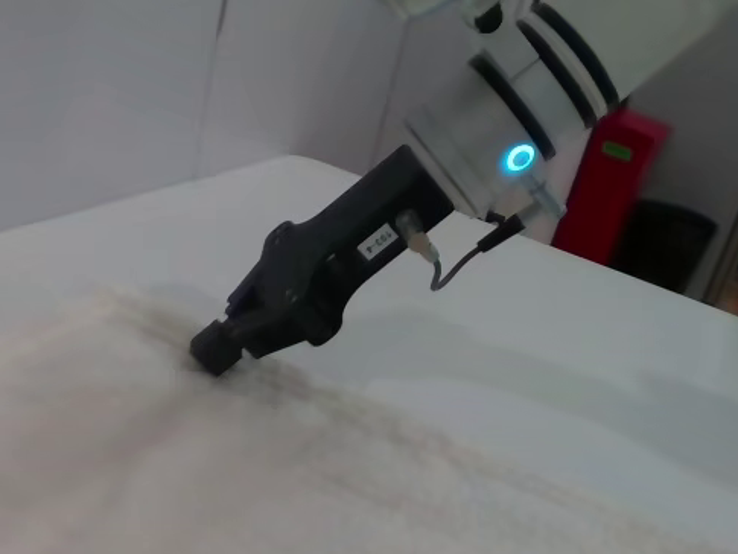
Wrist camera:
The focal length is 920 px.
Range to the towel at (280, 528)? A rough figure will do. Tell me briefly.
37 centimeters or so.
I'd like to know the distance between the dark bin at (670, 245) and the towel at (280, 528). A rough figure will do. Tell me briefly.
Approximately 244 centimeters.
Could you check which is nearer to the camera, the dark bin at (670, 245) or pixel (114, 417)? Tell me briefly.
It looks like pixel (114, 417) is nearer.
Less than 80 centimeters between the lens and pixel (397, 154)? True or false?
true
Please compute the straight-line distance between pixel (565, 362) and pixel (536, 518). A rough figure will do. Tell me briefly.
The distance is about 19 centimeters.
Would you say pixel (677, 89) or pixel (67, 239) is farther from the camera? Tell me briefly.
Pixel (677, 89) lies farther out.
For this image, determine the depth of pixel (536, 518). A rough figure will do. Tell me briefly.
I'd estimate 42 centimeters.
Distance of pixel (9, 312) from camera < 20 centimeters? True or false?
false
